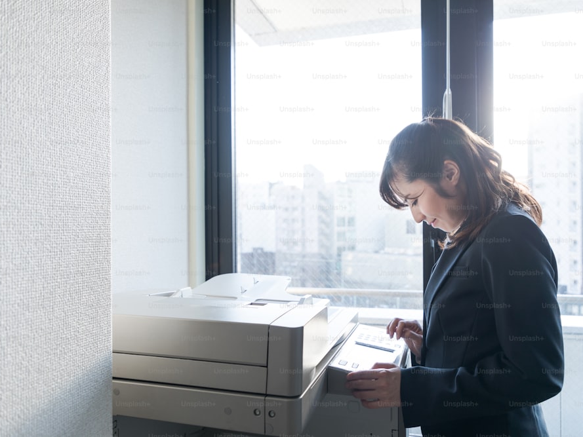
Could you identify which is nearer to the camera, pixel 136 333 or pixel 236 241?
pixel 136 333

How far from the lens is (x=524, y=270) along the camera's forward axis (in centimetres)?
85

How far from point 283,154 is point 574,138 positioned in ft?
3.82

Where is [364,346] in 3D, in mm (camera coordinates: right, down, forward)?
(210, 369, 1177)

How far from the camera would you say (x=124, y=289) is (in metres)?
1.52

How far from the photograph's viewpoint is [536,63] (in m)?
1.58

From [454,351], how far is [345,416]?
12.1 inches

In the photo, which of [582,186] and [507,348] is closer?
[507,348]

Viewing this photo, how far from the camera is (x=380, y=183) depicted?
3.92ft

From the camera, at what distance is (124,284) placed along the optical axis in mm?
1525

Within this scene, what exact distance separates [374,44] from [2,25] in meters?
1.55

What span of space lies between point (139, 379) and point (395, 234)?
3.90 feet

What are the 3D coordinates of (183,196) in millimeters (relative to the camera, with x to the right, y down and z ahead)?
(-499, -103, 1897)

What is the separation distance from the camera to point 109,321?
682mm

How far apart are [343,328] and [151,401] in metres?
0.57

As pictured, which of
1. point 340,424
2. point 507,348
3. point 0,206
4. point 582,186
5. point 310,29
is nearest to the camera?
point 0,206

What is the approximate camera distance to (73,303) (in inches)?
23.7

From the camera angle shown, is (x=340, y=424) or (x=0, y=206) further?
(x=340, y=424)

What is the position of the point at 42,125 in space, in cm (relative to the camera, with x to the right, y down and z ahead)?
(-33, -12, 55)

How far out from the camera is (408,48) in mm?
1719

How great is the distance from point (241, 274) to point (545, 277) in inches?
36.1

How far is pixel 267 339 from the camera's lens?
837mm

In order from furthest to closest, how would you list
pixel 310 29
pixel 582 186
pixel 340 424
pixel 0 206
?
pixel 310 29, pixel 582 186, pixel 340 424, pixel 0 206
